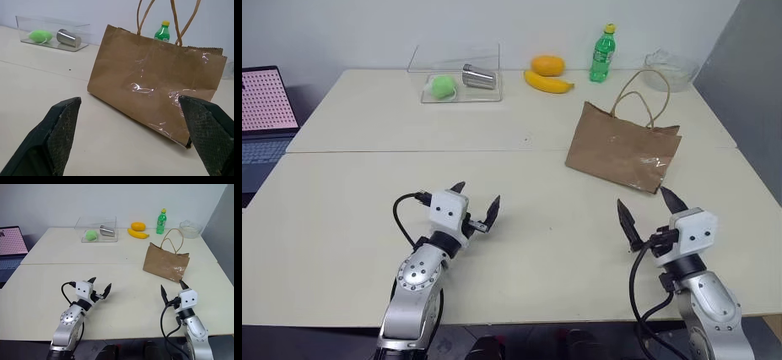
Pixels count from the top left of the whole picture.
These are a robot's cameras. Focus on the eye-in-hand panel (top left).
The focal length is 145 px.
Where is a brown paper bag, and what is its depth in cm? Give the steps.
Location: (155, 79)
Edge pixels: (102, 40), (215, 92)
Size in pixels = √((215 − 102)² + (92 − 40)²) = 124 px
Real size ≈ 20.7 cm
Depth = focal length × real size / size in pixels = 145 × 20.7 / 124 = 24.2 cm
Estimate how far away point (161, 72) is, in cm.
23.0
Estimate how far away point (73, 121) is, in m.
0.088
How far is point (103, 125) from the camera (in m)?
0.230
